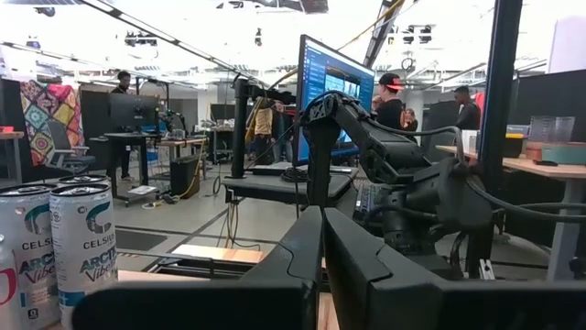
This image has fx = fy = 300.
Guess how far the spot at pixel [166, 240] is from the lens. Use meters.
2.908 m
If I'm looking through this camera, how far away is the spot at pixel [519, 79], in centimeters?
279.1 cm
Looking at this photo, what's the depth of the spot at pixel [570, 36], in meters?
2.794 m
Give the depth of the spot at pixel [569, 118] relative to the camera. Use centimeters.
219.0 cm
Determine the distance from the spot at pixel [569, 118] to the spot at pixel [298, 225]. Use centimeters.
295.5 cm
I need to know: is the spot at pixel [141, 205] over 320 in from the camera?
nope
